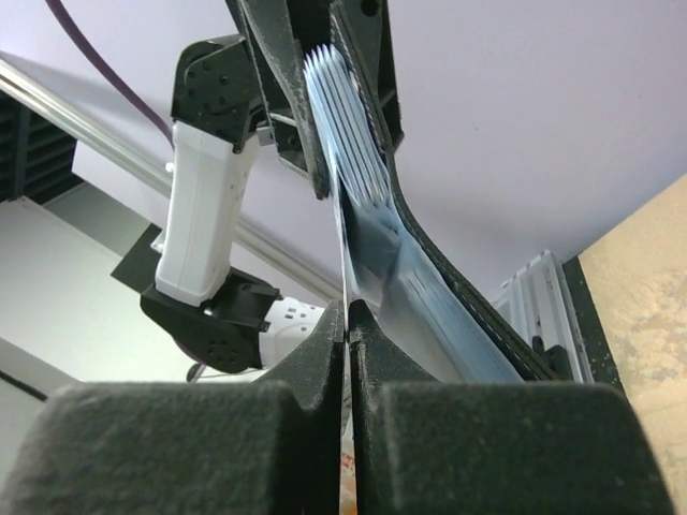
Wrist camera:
- What's the distance to point [494, 186] from the camera position?
- It's 62.1 centimeters away.
- I want to know how far point [66, 260] is from the camera.
- About 298.6 centimeters from the camera.
- Could you figure out which of point [609, 430] and point [567, 264] is farther away?
- Point [567, 264] lies farther out.
- Say the depth of point [89, 192].
- Roughly 346.6 centimeters.
- I'd like to know the distance between point [609, 430] and point [86, 218].
- About 391.6 centimeters.
